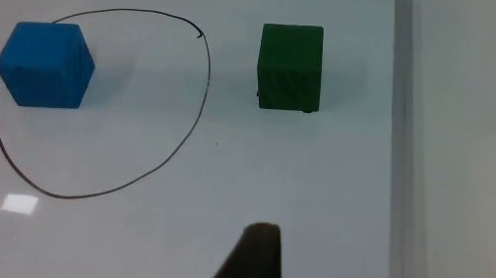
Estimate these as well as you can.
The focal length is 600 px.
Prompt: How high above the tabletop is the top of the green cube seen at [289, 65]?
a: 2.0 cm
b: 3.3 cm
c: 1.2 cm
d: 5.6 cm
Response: d

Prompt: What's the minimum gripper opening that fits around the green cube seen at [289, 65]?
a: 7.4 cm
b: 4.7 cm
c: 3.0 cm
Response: b

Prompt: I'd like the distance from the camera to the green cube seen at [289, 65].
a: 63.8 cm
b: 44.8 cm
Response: b

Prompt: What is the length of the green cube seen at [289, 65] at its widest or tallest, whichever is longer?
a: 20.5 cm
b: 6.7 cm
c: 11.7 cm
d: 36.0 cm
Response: b

